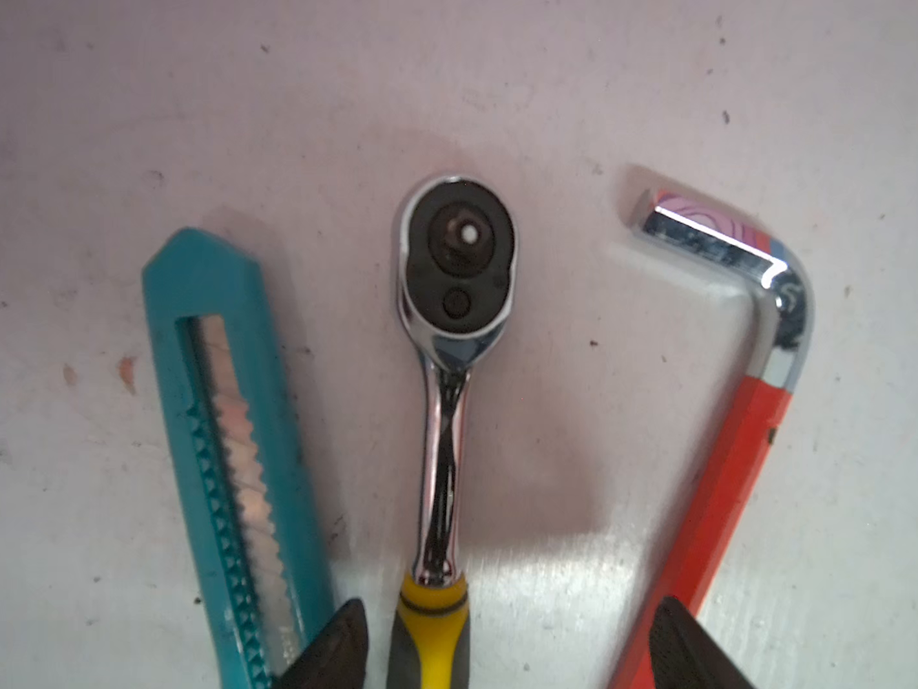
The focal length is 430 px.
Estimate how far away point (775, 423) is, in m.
0.105
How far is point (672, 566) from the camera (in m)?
0.113
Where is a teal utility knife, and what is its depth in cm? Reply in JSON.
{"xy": [241, 477], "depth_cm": 10.1}
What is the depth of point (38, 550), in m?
0.105
